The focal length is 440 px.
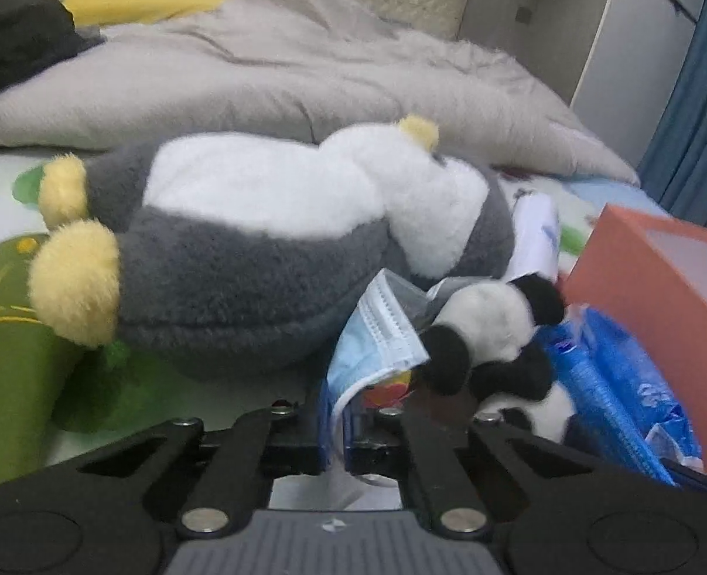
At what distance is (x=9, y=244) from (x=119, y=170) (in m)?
0.081

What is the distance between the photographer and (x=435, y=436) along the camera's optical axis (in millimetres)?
93

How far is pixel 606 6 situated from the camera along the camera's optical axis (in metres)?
1.320

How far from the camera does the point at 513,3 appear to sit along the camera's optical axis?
1.673 metres

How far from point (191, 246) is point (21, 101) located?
0.398 m

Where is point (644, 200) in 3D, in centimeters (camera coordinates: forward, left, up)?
(76.5, -61.4, 18.3)

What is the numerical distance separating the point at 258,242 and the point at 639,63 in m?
2.212

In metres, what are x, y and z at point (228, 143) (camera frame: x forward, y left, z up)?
(0.224, 0.067, 0.078)

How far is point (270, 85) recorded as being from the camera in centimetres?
43.7

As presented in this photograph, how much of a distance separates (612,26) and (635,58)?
24.5 cm

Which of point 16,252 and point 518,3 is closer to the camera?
point 16,252

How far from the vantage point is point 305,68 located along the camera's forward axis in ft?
1.769

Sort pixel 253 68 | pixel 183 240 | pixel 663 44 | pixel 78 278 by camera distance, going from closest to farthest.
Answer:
1. pixel 78 278
2. pixel 183 240
3. pixel 253 68
4. pixel 663 44

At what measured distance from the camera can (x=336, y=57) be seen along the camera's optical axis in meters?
0.638

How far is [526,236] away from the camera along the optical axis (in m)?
0.348

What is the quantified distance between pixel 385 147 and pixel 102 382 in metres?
0.216

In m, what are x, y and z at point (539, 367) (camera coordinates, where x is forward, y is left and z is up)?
(0.208, -0.095, -0.041)

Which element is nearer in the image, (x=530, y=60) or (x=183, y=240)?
(x=183, y=240)

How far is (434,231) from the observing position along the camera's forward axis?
0.251 metres

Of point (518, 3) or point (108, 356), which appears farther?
point (518, 3)

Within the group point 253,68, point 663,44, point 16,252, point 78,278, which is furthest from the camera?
point 663,44

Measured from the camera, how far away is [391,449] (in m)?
0.098

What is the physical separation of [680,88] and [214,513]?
2.617 meters
